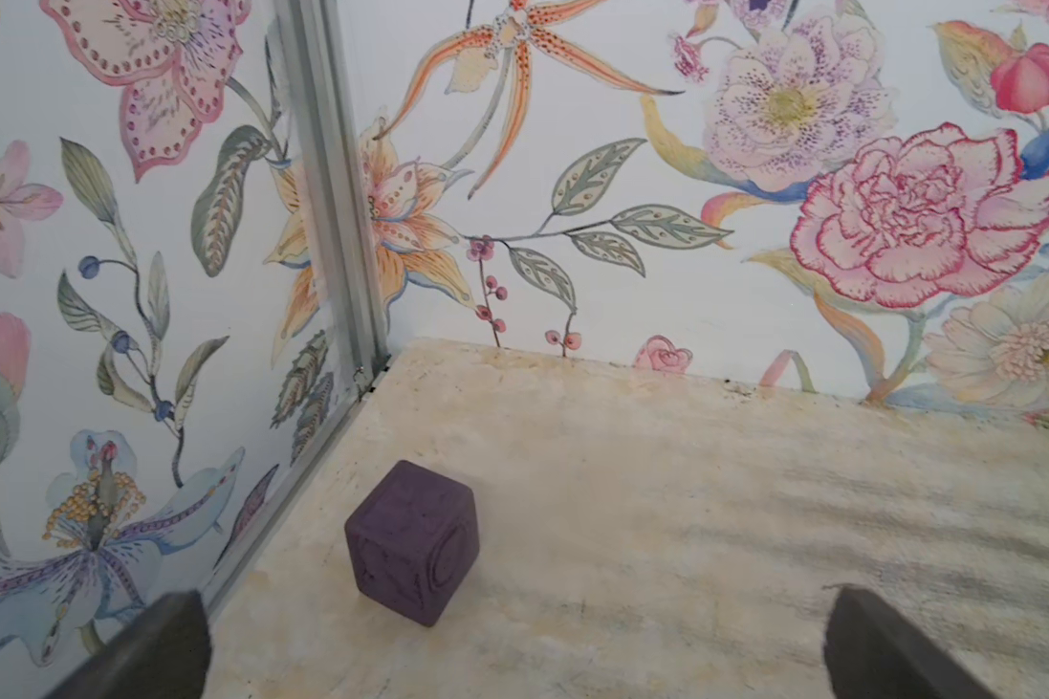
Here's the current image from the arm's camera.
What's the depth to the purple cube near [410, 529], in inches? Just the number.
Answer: 14.4
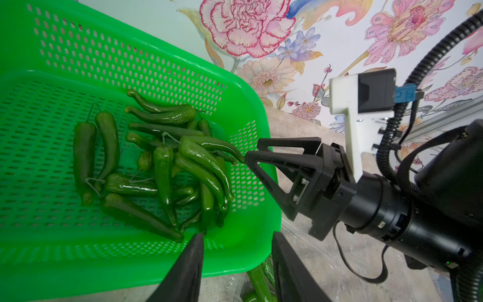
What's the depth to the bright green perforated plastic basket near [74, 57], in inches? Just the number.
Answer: 8.9
